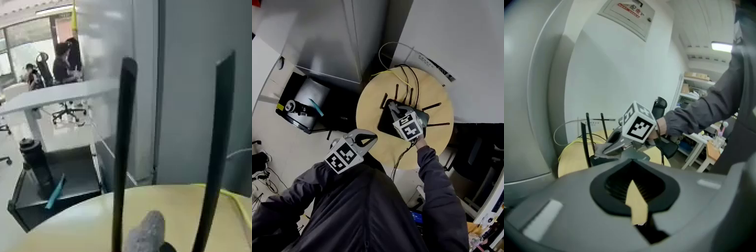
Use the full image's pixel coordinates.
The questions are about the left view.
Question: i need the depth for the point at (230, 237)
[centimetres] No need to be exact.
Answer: approximately 18 centimetres

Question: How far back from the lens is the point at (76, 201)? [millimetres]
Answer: approximately 586 millimetres

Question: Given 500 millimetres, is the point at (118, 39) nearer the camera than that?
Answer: yep

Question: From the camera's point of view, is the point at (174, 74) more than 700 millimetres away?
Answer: nope

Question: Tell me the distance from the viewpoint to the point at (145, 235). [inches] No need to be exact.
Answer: approximately 4 inches

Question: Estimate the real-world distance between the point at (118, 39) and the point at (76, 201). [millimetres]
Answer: approximately 559 millimetres

